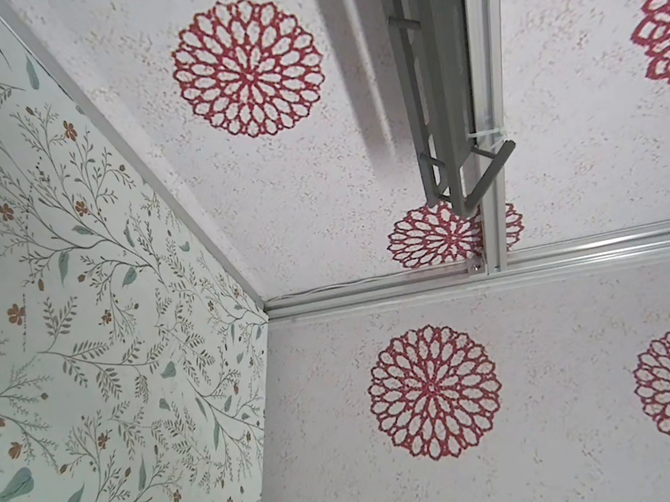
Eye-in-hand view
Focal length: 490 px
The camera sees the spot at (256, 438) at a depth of 29.8 in.
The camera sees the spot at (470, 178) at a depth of 25.0 in.
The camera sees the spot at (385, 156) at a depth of 26.4 in.
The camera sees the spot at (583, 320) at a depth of 30.9 in.
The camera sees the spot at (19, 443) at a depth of 14.2 in.
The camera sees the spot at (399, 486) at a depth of 29.4 in.
